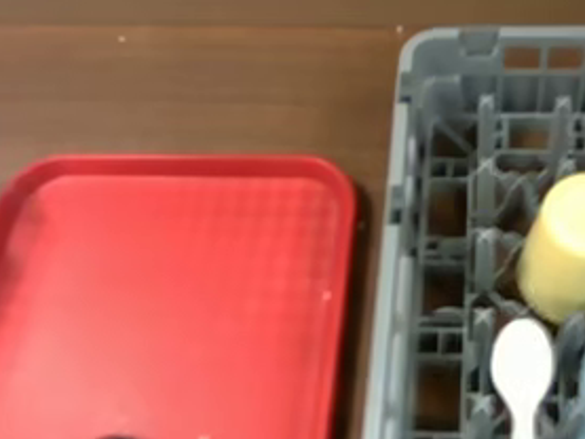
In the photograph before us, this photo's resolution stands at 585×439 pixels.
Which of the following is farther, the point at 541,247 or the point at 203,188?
the point at 203,188

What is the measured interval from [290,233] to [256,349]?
95 millimetres

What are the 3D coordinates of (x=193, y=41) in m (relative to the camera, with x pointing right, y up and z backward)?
(-0.090, 0.170, -0.681)

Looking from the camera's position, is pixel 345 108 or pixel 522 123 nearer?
pixel 522 123

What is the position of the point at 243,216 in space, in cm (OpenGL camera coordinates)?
(-3.6, 0.2, -56.2)

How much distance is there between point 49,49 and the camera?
720 mm

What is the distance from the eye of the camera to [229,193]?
57.6 centimetres

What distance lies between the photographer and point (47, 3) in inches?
28.18

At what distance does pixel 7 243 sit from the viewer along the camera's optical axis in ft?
1.978

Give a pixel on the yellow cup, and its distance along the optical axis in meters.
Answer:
(581, 241), 0.357 meters

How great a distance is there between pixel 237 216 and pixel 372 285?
0.128 meters

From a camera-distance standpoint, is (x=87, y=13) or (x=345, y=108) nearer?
(x=345, y=108)

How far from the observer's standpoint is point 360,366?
1.566 feet

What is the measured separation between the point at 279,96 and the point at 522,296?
28.8cm

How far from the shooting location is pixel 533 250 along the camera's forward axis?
391mm

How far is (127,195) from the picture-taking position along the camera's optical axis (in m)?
0.599

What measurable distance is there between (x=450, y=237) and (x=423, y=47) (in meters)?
0.138

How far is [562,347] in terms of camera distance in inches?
15.57
